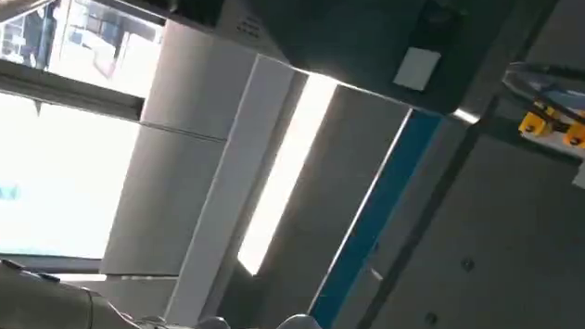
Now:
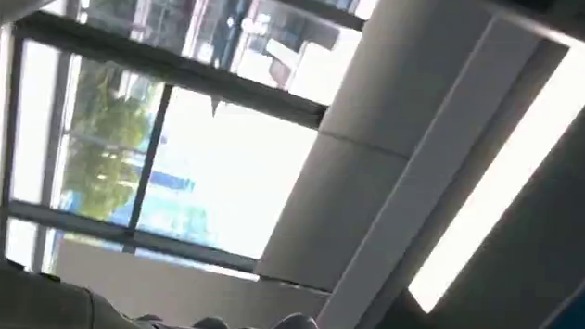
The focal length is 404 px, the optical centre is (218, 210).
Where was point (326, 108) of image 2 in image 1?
[144, 101]
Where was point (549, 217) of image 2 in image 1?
[334, 180]
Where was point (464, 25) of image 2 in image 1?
hidden
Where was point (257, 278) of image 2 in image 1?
[104, 277]
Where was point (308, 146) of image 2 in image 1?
[132, 140]
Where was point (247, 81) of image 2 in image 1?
[58, 78]
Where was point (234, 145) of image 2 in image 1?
[55, 146]
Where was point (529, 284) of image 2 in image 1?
[328, 237]
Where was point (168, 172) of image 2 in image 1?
out of view
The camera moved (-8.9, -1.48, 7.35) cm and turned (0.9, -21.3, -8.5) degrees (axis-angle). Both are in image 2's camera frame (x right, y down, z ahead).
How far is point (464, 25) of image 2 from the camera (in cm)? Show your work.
In image 1: hidden, so can't triangulate
Estimated depth ≈ 266.3 cm
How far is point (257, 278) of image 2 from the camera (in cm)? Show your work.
In image 1: (104, 277)
Lens distortion: small
With the camera's turn undone = (104, 277) rotated by (-0.9, 21.3, 8.5) degrees = (248, 275)
Shift in x = 248 − 257 = -9 px, too small to triangulate
Estimated depth ≈ 346.4 cm
